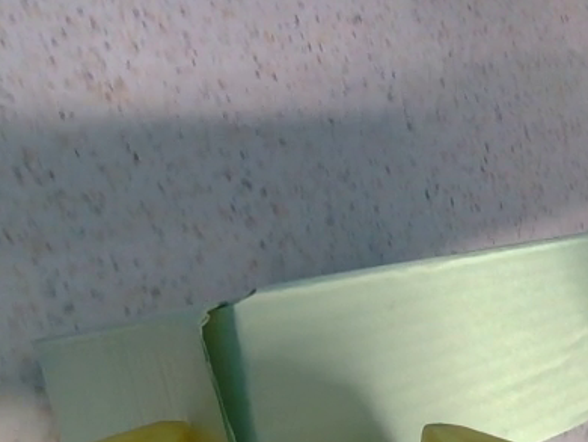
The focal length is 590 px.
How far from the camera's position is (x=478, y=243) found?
29.5 cm

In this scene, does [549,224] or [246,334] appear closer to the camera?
[246,334]

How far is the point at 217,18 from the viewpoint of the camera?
10.05 inches

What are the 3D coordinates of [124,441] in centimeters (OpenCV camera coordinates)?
(-2.4, 3.1, 8.1)

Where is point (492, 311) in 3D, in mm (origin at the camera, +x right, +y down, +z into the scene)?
(40, 18, 117)

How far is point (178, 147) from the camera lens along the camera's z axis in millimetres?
226

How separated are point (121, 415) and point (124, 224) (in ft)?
0.320

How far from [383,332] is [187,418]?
0.116 feet

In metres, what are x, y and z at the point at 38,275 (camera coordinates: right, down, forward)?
(-0.081, 0.017, 0.186)

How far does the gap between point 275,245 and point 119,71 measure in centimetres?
8.9

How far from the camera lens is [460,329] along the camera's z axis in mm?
111

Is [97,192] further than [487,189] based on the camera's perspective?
No

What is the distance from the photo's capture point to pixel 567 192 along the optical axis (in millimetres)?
350

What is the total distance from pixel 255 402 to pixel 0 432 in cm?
12.0

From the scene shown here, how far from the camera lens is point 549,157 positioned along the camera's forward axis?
351 millimetres

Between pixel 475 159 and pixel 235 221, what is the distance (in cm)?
15.1

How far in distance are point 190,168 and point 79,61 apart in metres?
0.056

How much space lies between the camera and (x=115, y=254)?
20.0cm

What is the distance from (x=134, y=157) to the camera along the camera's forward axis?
21.5cm

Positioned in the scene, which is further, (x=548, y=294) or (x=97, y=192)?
(x=97, y=192)

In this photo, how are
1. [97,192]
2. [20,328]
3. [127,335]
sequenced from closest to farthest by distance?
[127,335]
[20,328]
[97,192]

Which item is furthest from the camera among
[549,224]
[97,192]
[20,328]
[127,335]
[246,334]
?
[549,224]

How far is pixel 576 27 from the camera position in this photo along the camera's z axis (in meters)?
0.420
